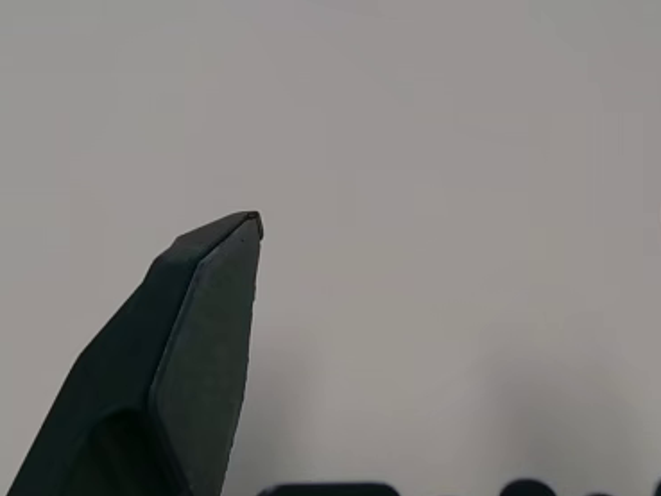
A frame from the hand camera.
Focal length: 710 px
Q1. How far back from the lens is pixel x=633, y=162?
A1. 23.5 centimeters

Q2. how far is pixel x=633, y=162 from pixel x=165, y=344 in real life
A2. 20.0 centimeters

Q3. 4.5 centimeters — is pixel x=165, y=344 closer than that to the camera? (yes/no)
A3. No

